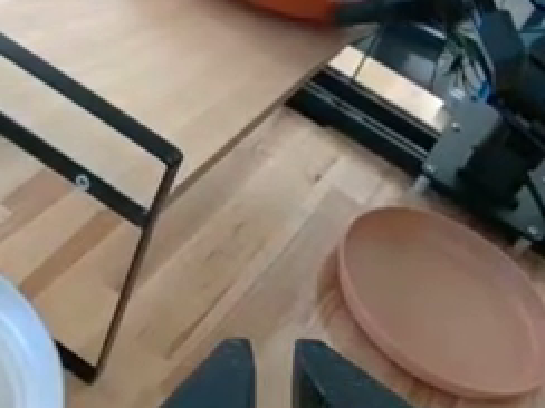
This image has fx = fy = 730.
What is the depth value of pixel (456, 183) (cm)?
69.4 centimeters
Say whether pixel (510, 244) is located less than 30 centimeters from the camera that shot this. True or false?
False
Distance of pixel (48, 375) from camera < 80 centimeters? True or false?
True
Pixel (77, 85): less than 20 centimeters from camera? True or false?
False
Which object lies further away from the lens, pixel (222, 112) or pixel (508, 248)?
Pixel (508, 248)
How far is pixel (456, 183) to pixel (508, 248) (cm)?
7.6 centimeters
